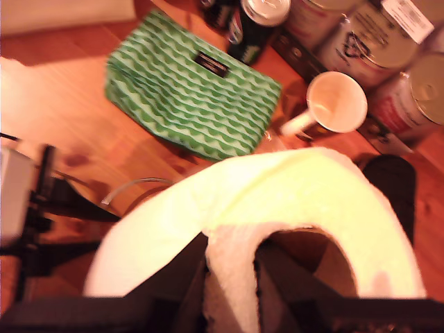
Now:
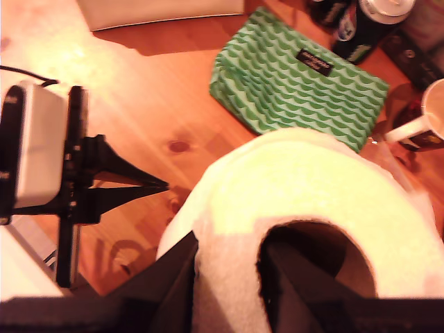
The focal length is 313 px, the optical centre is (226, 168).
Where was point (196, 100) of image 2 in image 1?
[91, 109]
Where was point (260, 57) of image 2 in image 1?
[155, 58]
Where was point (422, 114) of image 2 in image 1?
[308, 108]
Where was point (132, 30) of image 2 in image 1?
[12, 39]
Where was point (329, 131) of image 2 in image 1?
[225, 130]
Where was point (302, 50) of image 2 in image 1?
[198, 52]
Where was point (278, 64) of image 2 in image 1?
[175, 65]
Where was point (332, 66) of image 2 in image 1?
[228, 68]
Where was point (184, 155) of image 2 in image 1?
[83, 169]
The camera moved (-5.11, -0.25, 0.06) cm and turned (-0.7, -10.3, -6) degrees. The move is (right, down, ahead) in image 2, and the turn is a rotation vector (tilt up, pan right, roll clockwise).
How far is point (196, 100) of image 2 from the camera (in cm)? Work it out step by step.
In image 1: (91, 109)
Lens distortion: small
With the camera's turn undone = (91, 109) rotated by (0.7, 10.3, 6) degrees = (160, 98)
Parallax in x = 160 - 196 = -36 px
Pixels from centre = 160 - 226 = -66 px
Depth = (focal length * move right - pixels from centre * move ahead) / parallax = (313 * (-5.11) - (-66) * 0.06) / (-36) = (-1599.43 - (-3.96)) / (-36) = -1595.47 / (-36) = 44.3 cm
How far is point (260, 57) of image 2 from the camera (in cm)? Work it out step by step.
In image 1: (155, 58)
Lens distortion: small
With the camera's turn undone = (155, 58) rotated by (0.7, 10.3, 6) degrees = (224, 52)
Parallax in x = 224 - 260 = -36 px
Pixels from centre = 224 - 226 = -2 px
Depth = (focal length * move right - pixels from centre * move ahead) / parallax = (313 * (-5.11) - (-2) * 0.06) / (-36) = (-1599.43 - (-0.12)) / (-36) = -1599.31 / (-36) = 44.4 cm
